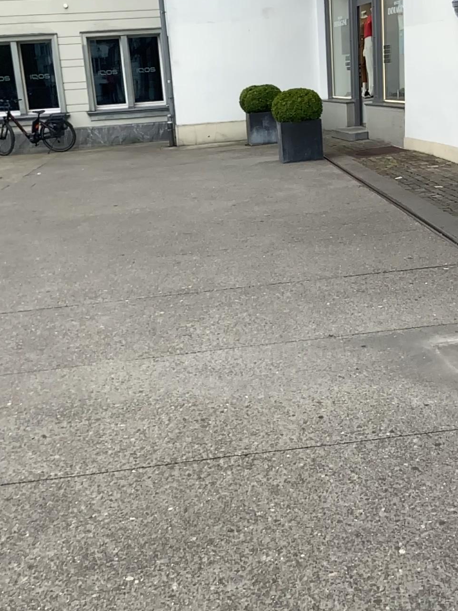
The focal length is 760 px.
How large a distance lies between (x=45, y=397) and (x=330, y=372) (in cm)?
132

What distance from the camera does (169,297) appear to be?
194 inches

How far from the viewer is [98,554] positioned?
2383mm

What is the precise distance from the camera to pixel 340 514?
244 centimetres

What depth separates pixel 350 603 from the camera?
2.05 meters

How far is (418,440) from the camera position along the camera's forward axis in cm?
283

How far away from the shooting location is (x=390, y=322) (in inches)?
160

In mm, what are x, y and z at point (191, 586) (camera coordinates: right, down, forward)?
(-104, 779, 2193)

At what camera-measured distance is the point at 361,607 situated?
2034 millimetres

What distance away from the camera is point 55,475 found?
9.38ft

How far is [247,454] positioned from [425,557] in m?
0.85

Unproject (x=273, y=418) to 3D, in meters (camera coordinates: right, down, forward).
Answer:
(0.18, 0.46, 3.15)

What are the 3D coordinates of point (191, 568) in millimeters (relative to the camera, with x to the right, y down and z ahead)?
(-108, 757, 2272)

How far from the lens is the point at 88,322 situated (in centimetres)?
460
